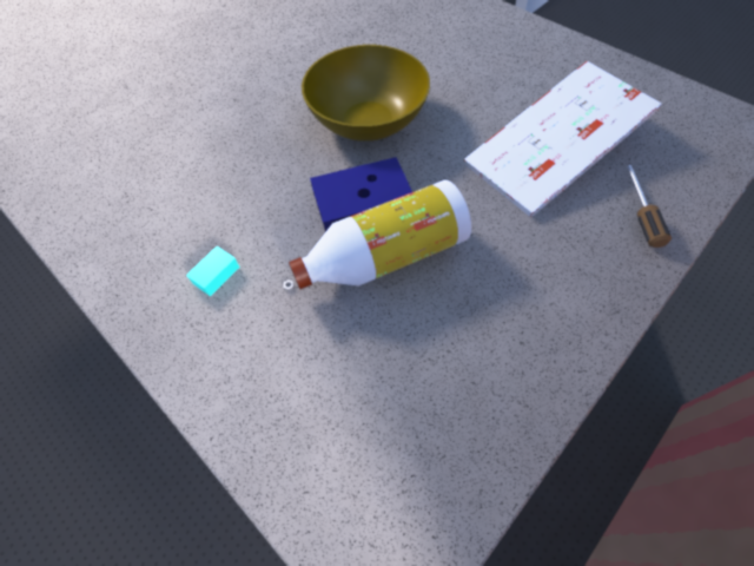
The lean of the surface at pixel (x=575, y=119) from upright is 79 deg.
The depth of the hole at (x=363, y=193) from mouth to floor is 14 mm.
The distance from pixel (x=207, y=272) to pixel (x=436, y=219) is 241 mm.
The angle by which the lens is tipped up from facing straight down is 31 deg.
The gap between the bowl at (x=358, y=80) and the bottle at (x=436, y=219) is 99 mm.
